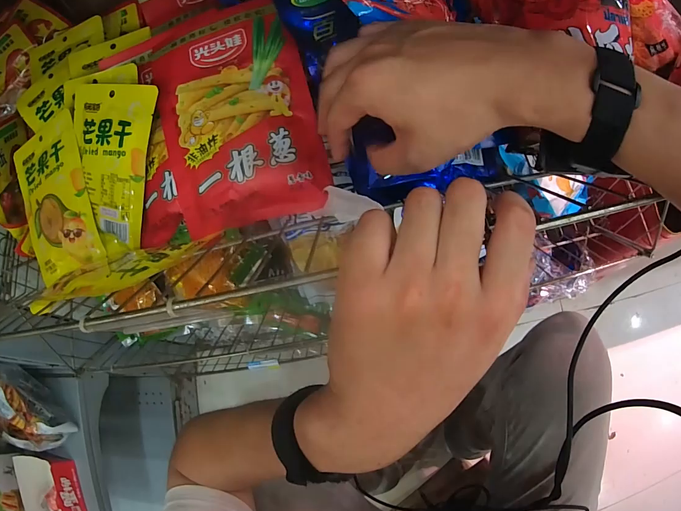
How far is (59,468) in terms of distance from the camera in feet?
1.49

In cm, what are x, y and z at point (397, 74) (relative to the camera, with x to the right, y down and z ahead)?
(3.1, -9.9, 18.8)

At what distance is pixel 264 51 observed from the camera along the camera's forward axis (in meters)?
0.31

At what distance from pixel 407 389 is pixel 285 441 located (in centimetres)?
8.9

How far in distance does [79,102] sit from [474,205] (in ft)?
1.30

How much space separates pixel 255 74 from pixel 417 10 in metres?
0.15

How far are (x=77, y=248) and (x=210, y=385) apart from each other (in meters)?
0.75

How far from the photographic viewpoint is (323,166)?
0.32m

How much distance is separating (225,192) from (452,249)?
206mm

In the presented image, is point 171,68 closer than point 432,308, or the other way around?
point 432,308

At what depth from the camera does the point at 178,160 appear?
0.31 meters

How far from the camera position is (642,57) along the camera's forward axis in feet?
0.73

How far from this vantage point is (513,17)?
24.5cm

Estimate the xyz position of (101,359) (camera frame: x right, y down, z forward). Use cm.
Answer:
(-40.6, 17.5, 53.1)

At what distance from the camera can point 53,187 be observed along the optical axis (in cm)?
32.2

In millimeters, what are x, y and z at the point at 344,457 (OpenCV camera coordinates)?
(1, 108, 182)

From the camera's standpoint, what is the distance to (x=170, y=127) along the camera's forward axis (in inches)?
12.21

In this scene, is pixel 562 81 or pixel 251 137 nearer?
pixel 562 81

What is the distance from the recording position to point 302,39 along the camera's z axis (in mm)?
293

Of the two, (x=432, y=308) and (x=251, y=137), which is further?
(x=251, y=137)

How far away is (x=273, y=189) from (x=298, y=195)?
23 mm
